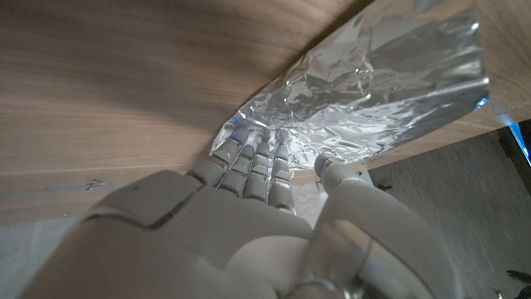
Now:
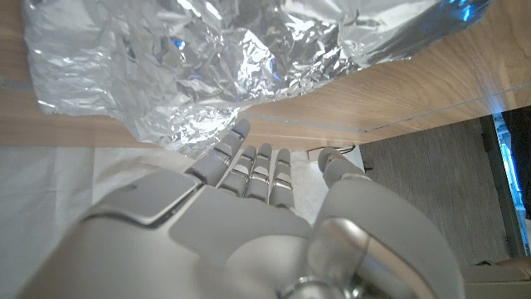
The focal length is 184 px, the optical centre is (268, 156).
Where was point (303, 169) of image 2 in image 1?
[313, 201]
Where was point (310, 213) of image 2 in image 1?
hidden
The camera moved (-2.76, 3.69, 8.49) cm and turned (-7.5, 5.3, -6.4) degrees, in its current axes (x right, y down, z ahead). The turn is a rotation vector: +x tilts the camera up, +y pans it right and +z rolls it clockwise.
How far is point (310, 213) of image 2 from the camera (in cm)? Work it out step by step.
Same point in image 1: hidden, so can't triangulate
Estimated depth ≈ 62.6 cm
